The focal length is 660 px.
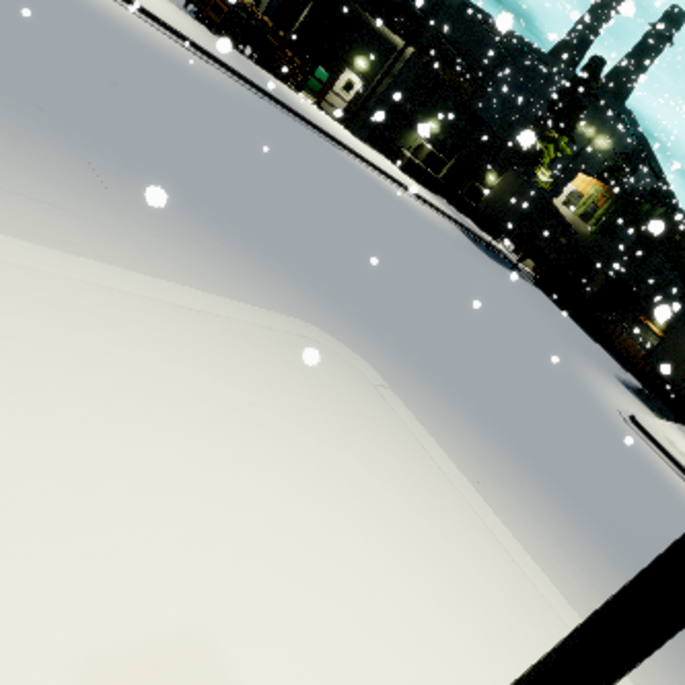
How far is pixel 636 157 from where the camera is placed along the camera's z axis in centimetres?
6839

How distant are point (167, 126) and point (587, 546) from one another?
9.86 meters

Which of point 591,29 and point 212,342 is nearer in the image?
point 212,342

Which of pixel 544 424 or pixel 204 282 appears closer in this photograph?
pixel 204 282

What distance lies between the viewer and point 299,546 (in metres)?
4.42

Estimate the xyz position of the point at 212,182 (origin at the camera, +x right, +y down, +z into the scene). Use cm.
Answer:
(-208, -262, 1119)

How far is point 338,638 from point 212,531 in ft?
3.26

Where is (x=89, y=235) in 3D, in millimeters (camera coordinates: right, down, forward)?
(-2459, -1039, 6789)

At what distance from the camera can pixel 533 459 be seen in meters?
10.5

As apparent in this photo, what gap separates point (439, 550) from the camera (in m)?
5.59

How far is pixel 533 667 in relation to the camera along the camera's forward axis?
6.37 feet

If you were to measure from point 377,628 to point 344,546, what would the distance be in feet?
2.20

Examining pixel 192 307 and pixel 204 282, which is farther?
pixel 204 282

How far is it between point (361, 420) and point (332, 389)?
45 centimetres

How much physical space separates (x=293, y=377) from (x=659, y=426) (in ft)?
67.6

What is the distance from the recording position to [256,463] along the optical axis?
16.0ft

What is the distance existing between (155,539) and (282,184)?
467 inches

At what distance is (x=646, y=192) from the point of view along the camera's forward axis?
75.4m

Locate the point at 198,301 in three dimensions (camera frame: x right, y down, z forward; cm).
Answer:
(-133, -38, 640)

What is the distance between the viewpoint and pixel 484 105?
71.1 metres

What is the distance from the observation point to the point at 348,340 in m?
9.31

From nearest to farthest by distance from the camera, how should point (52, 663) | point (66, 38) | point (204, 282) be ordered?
1. point (52, 663)
2. point (204, 282)
3. point (66, 38)

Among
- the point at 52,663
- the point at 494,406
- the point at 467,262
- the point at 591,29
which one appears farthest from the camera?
the point at 591,29
